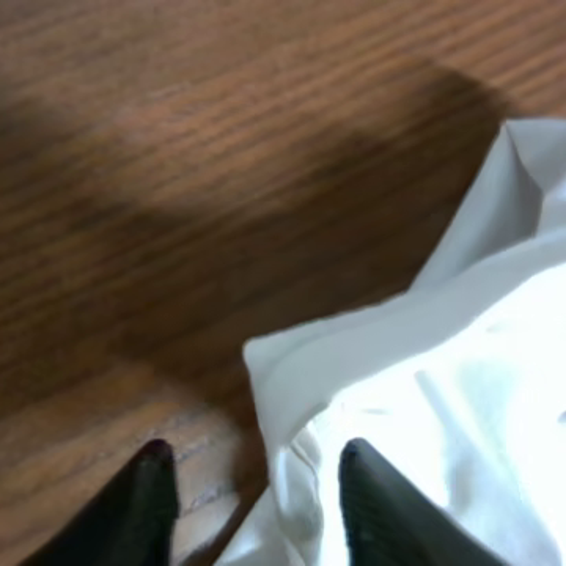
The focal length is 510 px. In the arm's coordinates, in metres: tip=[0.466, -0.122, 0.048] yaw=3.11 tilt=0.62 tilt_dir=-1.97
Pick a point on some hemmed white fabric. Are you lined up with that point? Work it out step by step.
Hemmed white fabric: pixel (543, 382)
Spot straight below the gripper: (207, 420)
Offset right in the picture ≈ 0.052 m
Offset up in the picture ≈ 0.016 m
Picture right, in the arm's axes = (cos(yaw), sin(yaw)) = (cos(3.11), sin(3.11)) = (-1.000, 0.032)
Picture up, in the arm's axes = (-sin(yaw), cos(yaw)) = (-0.032, -1.000)
Move = offset right × picture right + offset up × picture up = 0.052 × (-1.000, 0.032) + 0.016 × (-0.032, -1.000) = (-0.053, -0.014) m
New position = tip + move = (0.466, -0.122) + (-0.053, -0.014) = (0.413, -0.136) m
Distance to move = √((-0.053)² + (-0.014)²) = 0.055 m
Lined up (within 0.02 m)? 0.055 ≥ 0.02, so no
